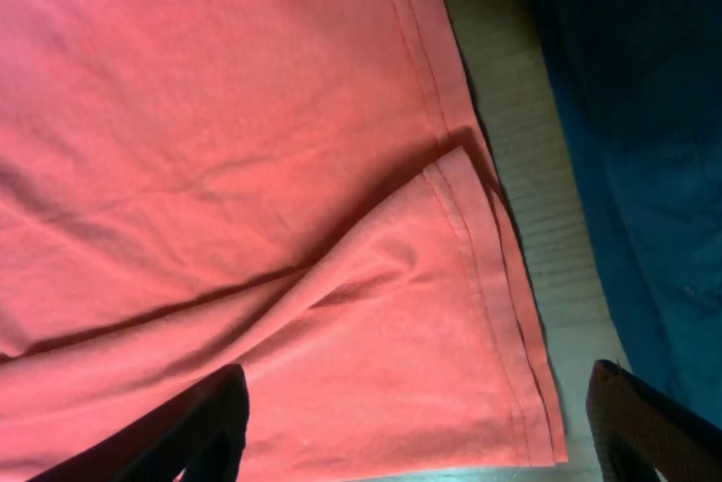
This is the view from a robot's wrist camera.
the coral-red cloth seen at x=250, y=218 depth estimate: 20.7cm
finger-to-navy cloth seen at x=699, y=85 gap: 13.5cm
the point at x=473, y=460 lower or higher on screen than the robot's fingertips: Lower
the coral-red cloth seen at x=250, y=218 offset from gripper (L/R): Left by 7.9cm
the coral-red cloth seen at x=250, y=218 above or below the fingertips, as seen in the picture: Above
